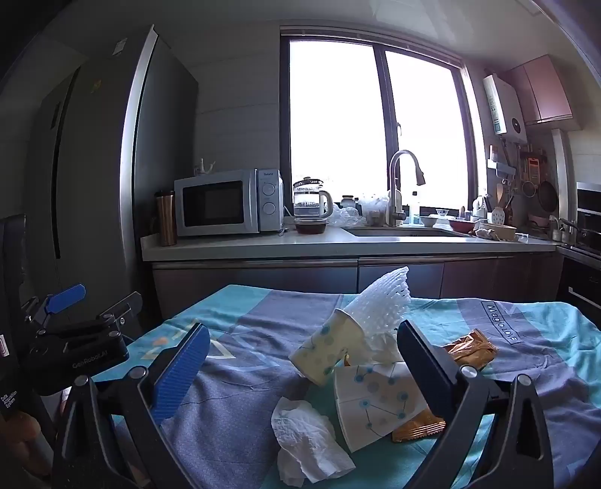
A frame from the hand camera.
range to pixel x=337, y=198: 50.1 in
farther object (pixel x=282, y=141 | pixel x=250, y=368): Pixel x=282, y=141
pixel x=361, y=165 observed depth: 50.9 in
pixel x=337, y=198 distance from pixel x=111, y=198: 43.8 in
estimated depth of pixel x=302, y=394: 9.0 in
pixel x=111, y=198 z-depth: 21.4 in
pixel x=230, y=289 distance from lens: 21.3 in
